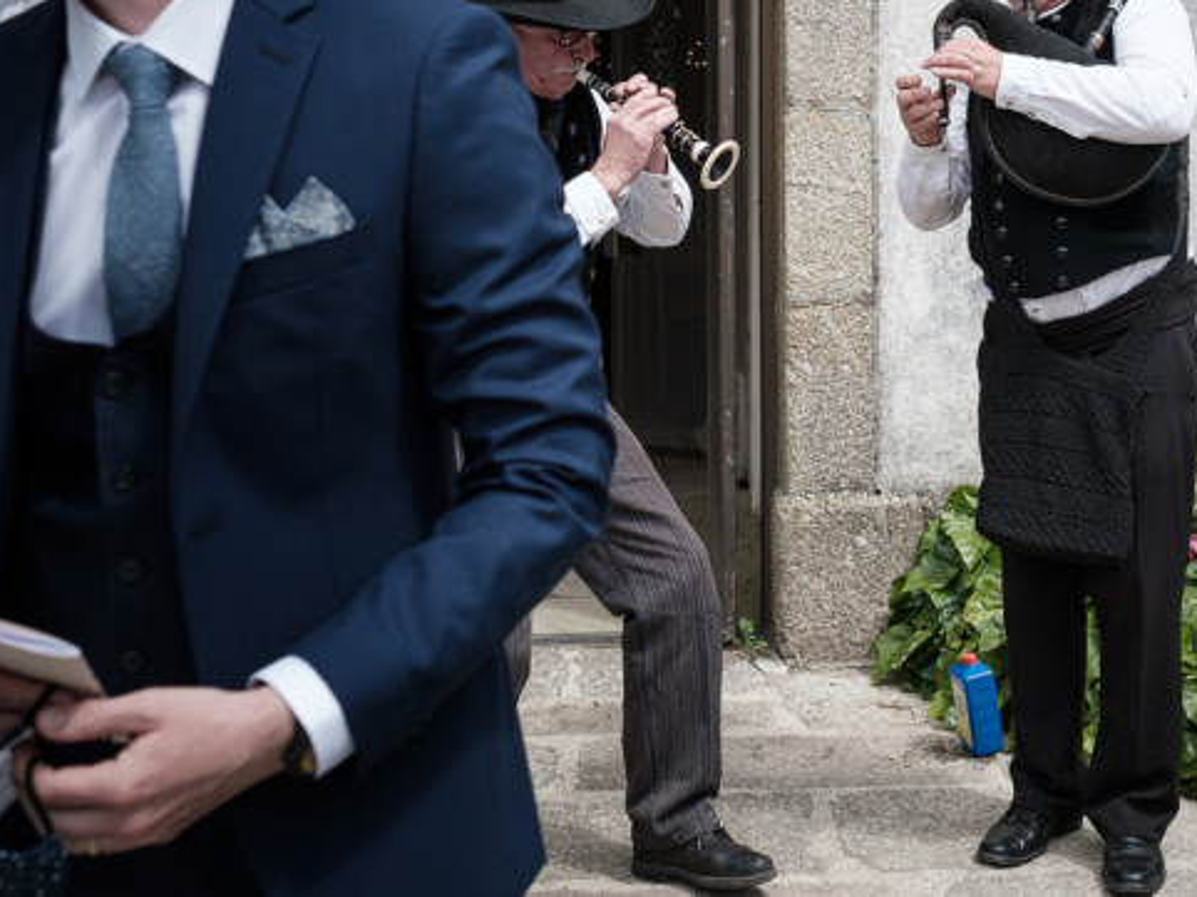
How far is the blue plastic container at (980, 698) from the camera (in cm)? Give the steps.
Endpoints: (968, 652), (983, 757)
Physical span ~ 28.0 cm
Span in the image = sqrt((983 - 968)**2 + (757 - 652)**2) = 106 px
Focal length ~ 1670 px
Depth = focal length * physical span / span in the image = 1670 * 28.0 / 106 = 441.1 cm
